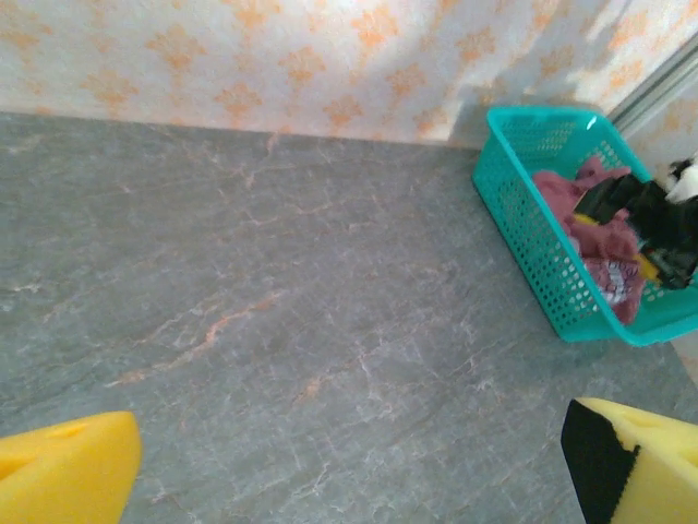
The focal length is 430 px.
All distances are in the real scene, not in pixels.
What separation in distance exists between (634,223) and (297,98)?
0.426 metres

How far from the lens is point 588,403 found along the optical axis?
90 mm

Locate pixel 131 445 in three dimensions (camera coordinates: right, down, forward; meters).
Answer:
(-0.045, 0.039, 0.090)

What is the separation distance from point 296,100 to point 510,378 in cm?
43.8

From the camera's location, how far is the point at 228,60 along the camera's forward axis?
0.485 m

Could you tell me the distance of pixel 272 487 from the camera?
0.373 metres

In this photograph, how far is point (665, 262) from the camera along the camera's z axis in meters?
0.474

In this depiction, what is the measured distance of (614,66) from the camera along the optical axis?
633 millimetres

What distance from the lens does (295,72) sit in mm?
519

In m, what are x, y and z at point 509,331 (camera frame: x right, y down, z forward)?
(0.211, 0.087, 0.544)

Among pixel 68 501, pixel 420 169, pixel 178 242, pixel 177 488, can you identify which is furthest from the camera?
pixel 420 169

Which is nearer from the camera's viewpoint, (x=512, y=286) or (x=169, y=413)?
(x=169, y=413)

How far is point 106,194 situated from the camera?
0.456 m

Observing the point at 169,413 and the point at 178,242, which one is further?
the point at 178,242

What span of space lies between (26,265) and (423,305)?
414 millimetres

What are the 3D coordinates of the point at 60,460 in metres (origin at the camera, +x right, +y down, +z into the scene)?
(-0.046, 0.032, 0.069)

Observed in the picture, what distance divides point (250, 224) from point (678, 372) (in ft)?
2.069

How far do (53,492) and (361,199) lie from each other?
52.2cm

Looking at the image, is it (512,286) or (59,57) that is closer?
(59,57)

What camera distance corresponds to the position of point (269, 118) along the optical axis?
0.571 metres

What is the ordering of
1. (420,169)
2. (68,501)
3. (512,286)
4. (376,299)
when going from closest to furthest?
(68,501) < (376,299) < (512,286) < (420,169)

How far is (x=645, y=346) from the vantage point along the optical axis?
61.0 centimetres

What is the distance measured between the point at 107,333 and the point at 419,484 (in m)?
0.328
